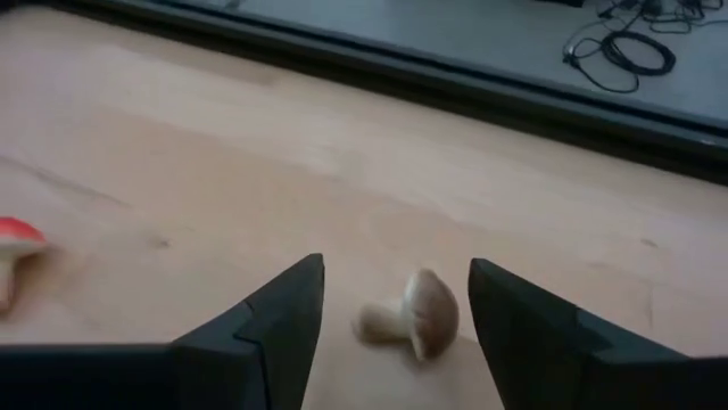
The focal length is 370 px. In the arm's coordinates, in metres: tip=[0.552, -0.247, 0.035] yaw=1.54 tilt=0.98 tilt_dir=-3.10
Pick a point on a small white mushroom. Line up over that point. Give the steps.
Small white mushroom: at (418, 319)
Spot straight below the gripper: (404, 305)
Offset right in the picture ≈ 0.005 m
Offset up in the picture ≈ -0.005 m
Picture right, in the arm's axes = (cos(yaw), sin(yaw)) = (cos(1.54), sin(1.54)) = (0.031, 1.000)
Picture up, in the arm's axes = (-sin(yaw), cos(yaw)) = (-1.000, 0.031)
Move = offset right * picture right + offset up * picture up = 0.005 * (0.031, 1.000) + (-0.005) * (-1.000, 0.031) = (0.005, 0.005) m
Goal = tip + move = (0.552, -0.247) + (0.005, 0.005) = (0.557, -0.242) m
Length of the move = sqrt(0.005^2 + 0.005^2) = 0.007 m
Lined up before moving (within 0.02 m)? 0.007 < 0.02, so yes
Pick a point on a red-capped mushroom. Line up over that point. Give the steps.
Red-capped mushroom: at (24, 243)
Spot straight below the gripper: (404, 305)
Offset right in the picture ≈ -0.147 m
Offset up in the picture ≈ 0.023 m
Picture right, in the arm's axes = (cos(yaw), sin(yaw)) = (cos(1.54), sin(1.54)) = (0.031, 1.000)
Picture up, in the arm's axes = (-sin(yaw), cos(yaw)) = (-1.000, 0.031)
Move = offset right * picture right + offset up * picture up = -0.147 * (0.031, 1.000) + 0.023 * (-1.000, 0.031) = (-0.028, -0.146) m
Goal = tip + move = (0.552, -0.247) + (-0.028, -0.146) = (0.524, -0.393) m
Length of the move = sqrt((-0.028)^2 + (-0.146)^2) = 0.149 m
Lined up before moving (within 0.02 m)? 0.149 >= 0.02, so no
